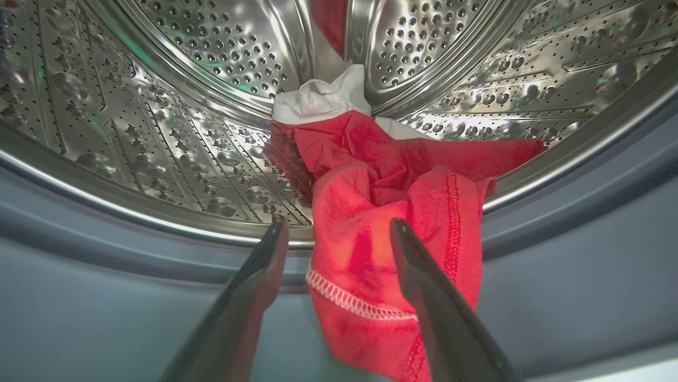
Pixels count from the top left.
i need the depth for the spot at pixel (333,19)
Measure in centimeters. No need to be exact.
29
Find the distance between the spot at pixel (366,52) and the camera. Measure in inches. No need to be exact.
12
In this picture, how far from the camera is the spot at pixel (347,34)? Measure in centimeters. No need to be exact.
30
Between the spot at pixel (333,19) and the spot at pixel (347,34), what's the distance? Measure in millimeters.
23
